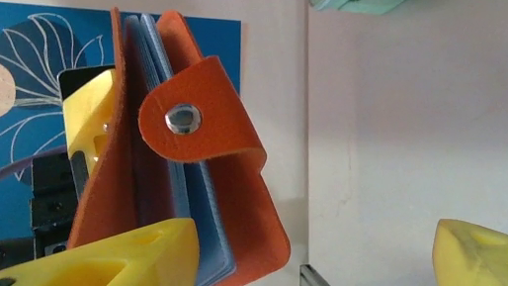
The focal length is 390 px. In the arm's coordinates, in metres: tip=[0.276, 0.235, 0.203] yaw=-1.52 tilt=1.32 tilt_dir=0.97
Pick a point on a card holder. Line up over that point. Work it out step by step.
Card holder: at (225, 143)
Where the gripper would land: right of the picture
Offset right in the picture: about -0.020 m
Offset up in the picture: about 0.023 m
Picture right, in the arm's axes = (cos(yaw), sin(yaw)) = (cos(-1.52), sin(-1.52)) = (0.051, -0.999)
Picture up, in the arm's axes = (-sin(yaw), cos(yaw)) = (0.999, 0.051)
Move = offset right * picture right + offset up * picture up = -0.020 * (0.051, -0.999) + 0.023 * (0.999, 0.051) = (0.022, 0.021) m
Target = tip + move = (0.276, 0.235) + (0.022, 0.021) = (0.298, 0.256) m
Length of the move = sqrt(0.022^2 + 0.021^2) = 0.030 m
Lined up before the move (within 0.02 m)? 0.030 >= 0.02, so no
